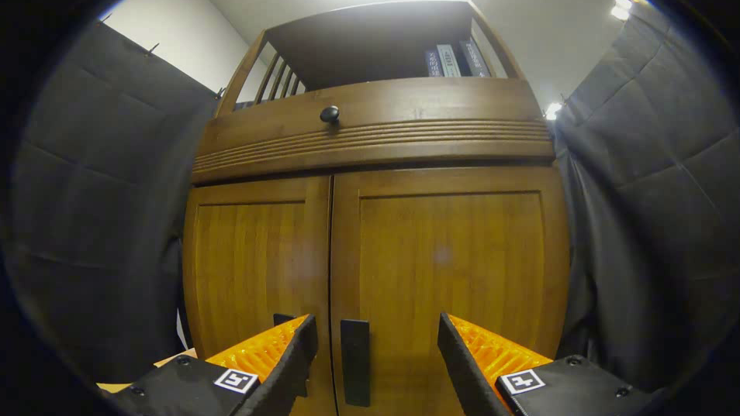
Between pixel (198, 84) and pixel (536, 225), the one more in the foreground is pixel (536, 225).
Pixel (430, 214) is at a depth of 26 centimeters.
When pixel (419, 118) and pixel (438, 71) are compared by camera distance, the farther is pixel (438, 71).
